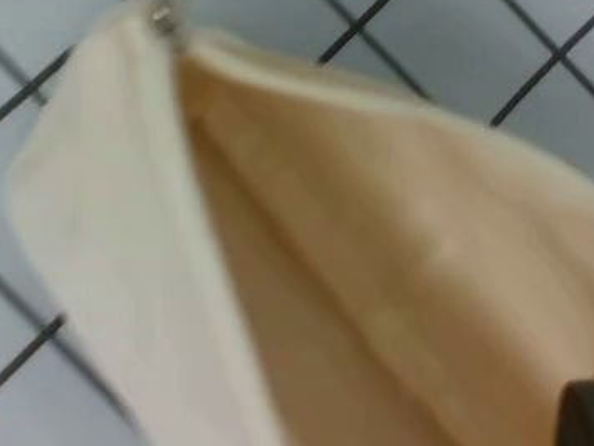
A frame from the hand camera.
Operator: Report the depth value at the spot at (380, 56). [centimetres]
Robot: 31.4 cm.
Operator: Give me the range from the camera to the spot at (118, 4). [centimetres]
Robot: 29.7 cm.
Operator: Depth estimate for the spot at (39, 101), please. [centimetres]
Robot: 28.5 cm.
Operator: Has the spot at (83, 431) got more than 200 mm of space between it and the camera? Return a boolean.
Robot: True
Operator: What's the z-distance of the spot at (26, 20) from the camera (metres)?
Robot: 0.289 m.
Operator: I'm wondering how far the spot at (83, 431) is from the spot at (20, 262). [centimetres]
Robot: 4.9 cm.
